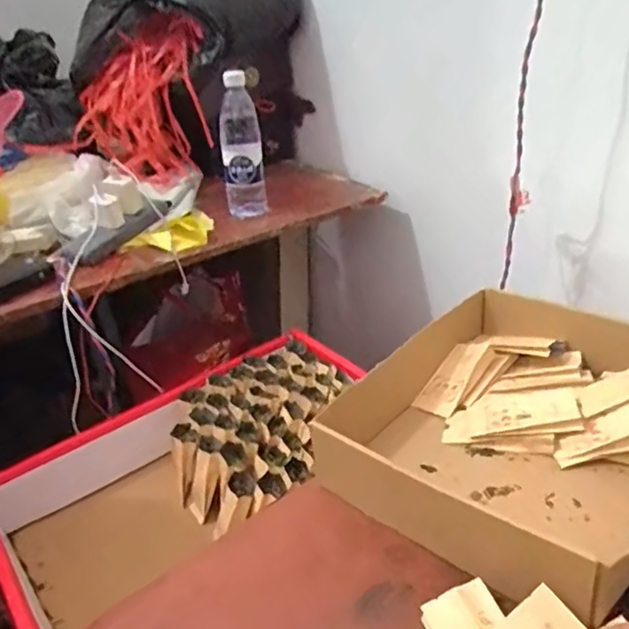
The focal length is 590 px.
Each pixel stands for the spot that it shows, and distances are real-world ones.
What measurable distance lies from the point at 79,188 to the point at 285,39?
1.498 feet

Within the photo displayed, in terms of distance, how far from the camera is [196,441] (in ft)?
2.49

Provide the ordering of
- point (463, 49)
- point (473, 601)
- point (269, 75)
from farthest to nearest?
1. point (269, 75)
2. point (463, 49)
3. point (473, 601)

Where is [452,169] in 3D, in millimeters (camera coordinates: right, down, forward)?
(250, -263, 1069)

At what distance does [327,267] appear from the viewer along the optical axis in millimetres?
1352

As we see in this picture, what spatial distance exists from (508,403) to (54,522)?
60.6cm

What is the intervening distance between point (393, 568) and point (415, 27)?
80.1cm

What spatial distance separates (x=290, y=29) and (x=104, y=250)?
1.756ft

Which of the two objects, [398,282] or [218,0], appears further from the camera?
[398,282]

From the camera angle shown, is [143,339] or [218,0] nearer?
[218,0]

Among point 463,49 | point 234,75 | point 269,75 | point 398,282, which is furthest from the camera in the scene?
point 398,282

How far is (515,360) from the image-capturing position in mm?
682

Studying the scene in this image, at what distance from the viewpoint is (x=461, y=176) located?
1.08 m

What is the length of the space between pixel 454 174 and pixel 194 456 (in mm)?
680

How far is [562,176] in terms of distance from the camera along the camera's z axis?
783 millimetres

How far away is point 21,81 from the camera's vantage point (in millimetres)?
1080

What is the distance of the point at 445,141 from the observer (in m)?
1.05

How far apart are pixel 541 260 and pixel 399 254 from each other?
1.669 feet

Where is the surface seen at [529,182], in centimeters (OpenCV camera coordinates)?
(27.6, -17.0, 75.5)

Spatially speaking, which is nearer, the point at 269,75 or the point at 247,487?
the point at 247,487

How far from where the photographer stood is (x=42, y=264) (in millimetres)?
821

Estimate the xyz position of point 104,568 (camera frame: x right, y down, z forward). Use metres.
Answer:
(-0.272, 0.328, 0.762)

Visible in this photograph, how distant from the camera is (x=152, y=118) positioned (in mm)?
1007
